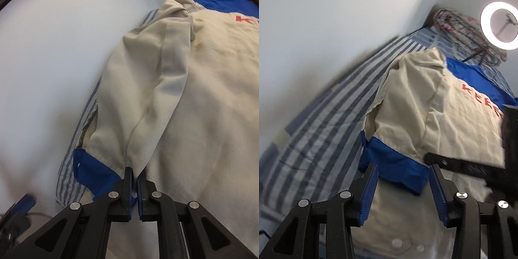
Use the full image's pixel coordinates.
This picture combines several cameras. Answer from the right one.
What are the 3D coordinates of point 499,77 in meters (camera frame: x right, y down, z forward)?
(1.091, -0.528, 1.052)

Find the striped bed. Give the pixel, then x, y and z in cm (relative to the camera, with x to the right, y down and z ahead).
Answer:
(327, 114), at (-11.6, -2.8, 25.5)

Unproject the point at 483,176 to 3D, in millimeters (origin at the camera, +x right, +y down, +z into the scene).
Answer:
(107, 54, 134)

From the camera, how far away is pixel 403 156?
0.21 meters

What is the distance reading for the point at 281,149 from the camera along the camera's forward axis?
18.6 centimetres

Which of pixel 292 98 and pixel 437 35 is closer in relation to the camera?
pixel 292 98

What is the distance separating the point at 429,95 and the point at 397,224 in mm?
274

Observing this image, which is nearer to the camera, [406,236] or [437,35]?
[406,236]

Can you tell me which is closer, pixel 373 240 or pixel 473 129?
pixel 373 240

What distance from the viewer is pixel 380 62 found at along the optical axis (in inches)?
16.01

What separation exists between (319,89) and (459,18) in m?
1.22

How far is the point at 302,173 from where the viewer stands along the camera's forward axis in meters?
0.18

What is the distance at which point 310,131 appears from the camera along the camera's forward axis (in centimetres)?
22.1

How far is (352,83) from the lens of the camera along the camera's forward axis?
321 millimetres

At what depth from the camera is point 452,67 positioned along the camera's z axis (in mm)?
520

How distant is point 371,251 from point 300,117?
0.25 metres

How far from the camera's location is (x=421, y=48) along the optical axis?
569 mm

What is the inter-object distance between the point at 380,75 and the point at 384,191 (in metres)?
0.29
